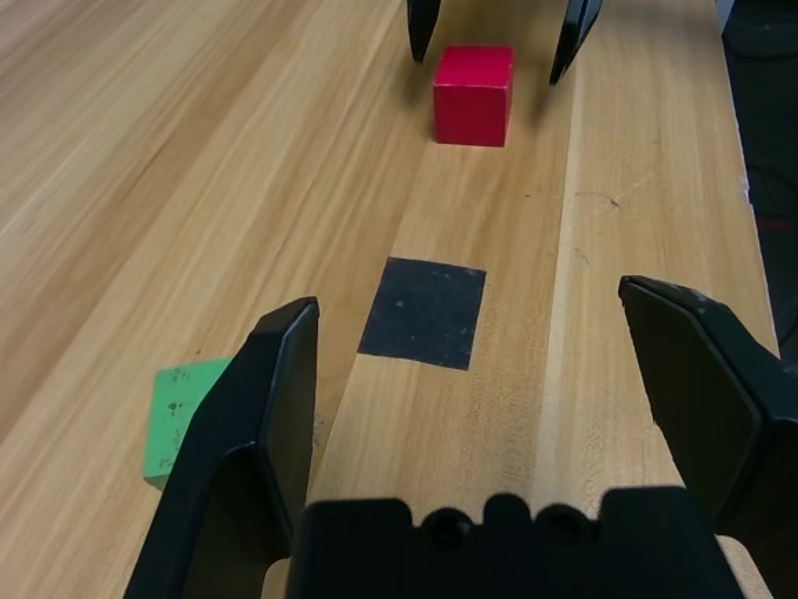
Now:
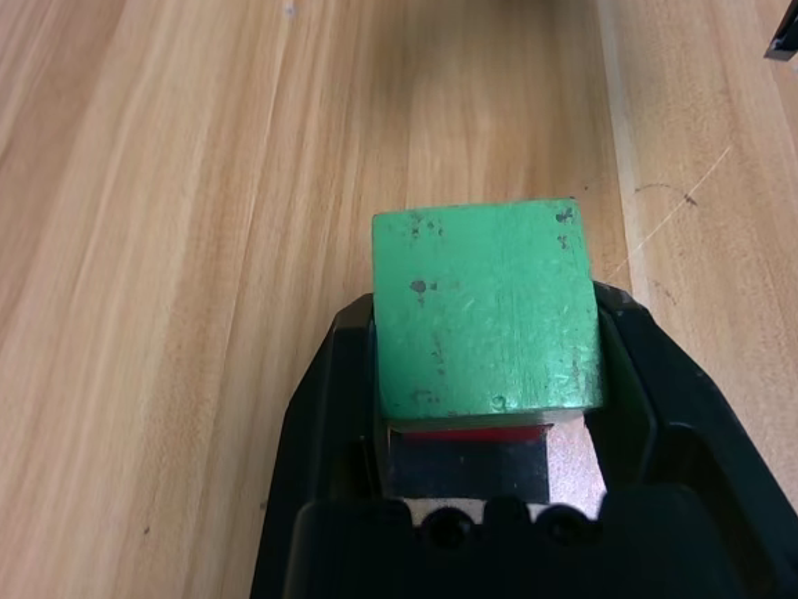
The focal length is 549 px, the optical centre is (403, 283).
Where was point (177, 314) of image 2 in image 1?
[248, 237]
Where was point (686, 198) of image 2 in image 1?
[611, 201]
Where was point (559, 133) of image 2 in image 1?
[527, 157]
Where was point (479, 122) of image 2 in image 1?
[473, 147]
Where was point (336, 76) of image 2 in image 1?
[383, 116]
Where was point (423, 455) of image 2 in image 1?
[387, 330]
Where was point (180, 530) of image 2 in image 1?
[220, 353]
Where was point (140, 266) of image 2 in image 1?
[232, 209]
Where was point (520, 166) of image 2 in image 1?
[495, 174]
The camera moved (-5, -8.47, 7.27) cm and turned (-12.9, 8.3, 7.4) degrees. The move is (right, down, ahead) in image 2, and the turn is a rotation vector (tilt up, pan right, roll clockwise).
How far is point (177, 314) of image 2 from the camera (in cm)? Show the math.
Same point in image 1: (248, 237)
Lens distortion: small
With the camera's turn undone = (248, 237) rotated by (12.9, -8.3, -7.4) degrees = (135, 130)
Parallax in y = 130 - 314 = -184 px
Pixels from centre = 130 - 283 = -153 px
Depth = (focal length * move down - pixels from centre * move ahead) / parallax = (549 * (-8.47) - (-153) * 7.27) / (-184) = (-4650.03 - (-1112.31)) / (-184) = -3537.72 / (-184) = 19.2 cm
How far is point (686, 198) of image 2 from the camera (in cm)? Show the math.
Same point in image 1: (611, 201)
Lens distortion: small
With the camera's turn undone = (611, 201) rotated by (12.9, -8.3, -7.4) degrees = (514, 52)
Parallax in x = 514 - 686 = -172 px
Pixels from centre = 514 - 403 = 111 px
Depth = (focal length * move right - pixels from centre * move ahead) / parallax = (549 * (-5) - 111 * 7.27) / (-172) = (-2745 - 806.97) / (-172) = -3551.97 / (-172) = 20.7 cm
